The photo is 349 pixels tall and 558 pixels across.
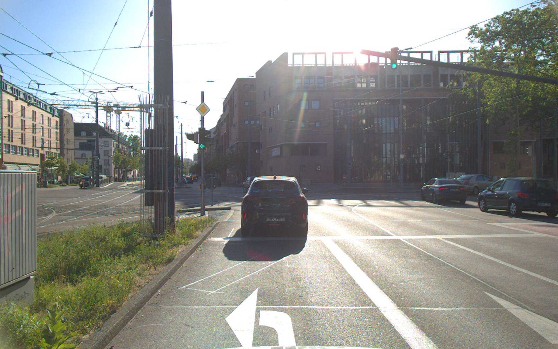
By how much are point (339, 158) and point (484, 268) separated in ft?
221

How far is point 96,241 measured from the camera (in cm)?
1036

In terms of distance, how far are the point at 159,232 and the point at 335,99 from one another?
66271 mm

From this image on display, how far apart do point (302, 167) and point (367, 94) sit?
15175 mm

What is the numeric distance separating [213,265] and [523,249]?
6506 millimetres

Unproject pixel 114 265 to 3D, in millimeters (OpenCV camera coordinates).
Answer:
(-2602, 1366, 7208)

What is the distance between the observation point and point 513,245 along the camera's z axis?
10.3 metres

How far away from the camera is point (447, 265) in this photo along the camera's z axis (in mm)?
8129

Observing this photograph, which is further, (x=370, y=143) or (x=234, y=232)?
(x=370, y=143)

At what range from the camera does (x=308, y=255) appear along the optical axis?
8933 millimetres

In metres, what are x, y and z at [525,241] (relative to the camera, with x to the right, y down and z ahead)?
(5.68, 1.56, 11.01)

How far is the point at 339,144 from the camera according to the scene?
74.9 metres

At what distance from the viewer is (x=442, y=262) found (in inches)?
332

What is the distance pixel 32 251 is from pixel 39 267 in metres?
0.29

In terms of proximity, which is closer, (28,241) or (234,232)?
(28,241)

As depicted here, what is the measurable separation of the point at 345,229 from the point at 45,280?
28.5 feet

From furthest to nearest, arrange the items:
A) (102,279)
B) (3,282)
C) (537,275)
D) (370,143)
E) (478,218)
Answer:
(370,143) > (478,218) > (537,275) > (102,279) > (3,282)

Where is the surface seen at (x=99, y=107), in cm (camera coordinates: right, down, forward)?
(-1092, -365, 2784)

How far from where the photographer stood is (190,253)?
8.61 metres

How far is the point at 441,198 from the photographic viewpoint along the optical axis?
2632 cm

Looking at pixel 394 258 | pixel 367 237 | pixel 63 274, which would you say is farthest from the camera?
pixel 367 237

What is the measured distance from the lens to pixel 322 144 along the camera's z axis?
252ft

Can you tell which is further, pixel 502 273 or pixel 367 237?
pixel 367 237
